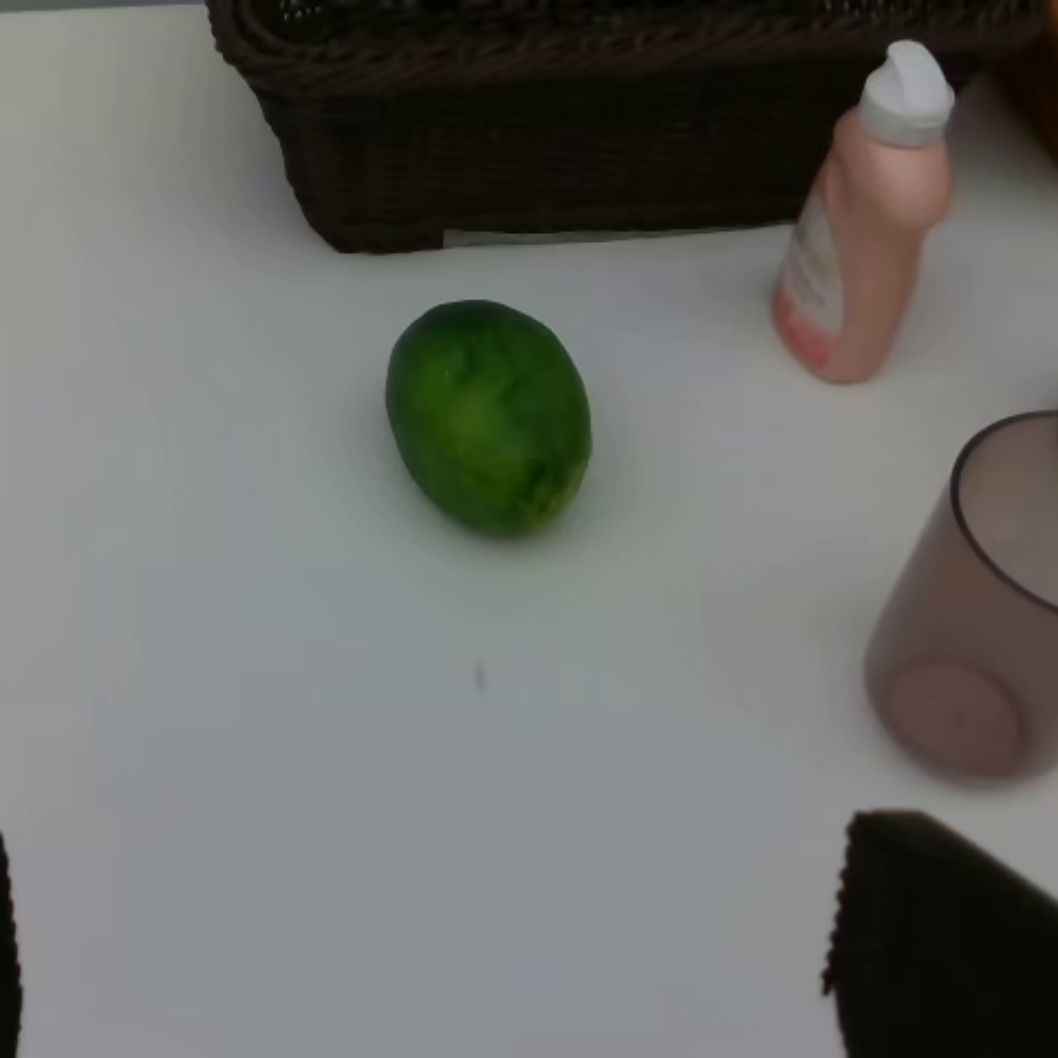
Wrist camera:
The camera is separated from the green fruit by 421 millimetres.
The real width of the green fruit is roughly 67 millimetres.
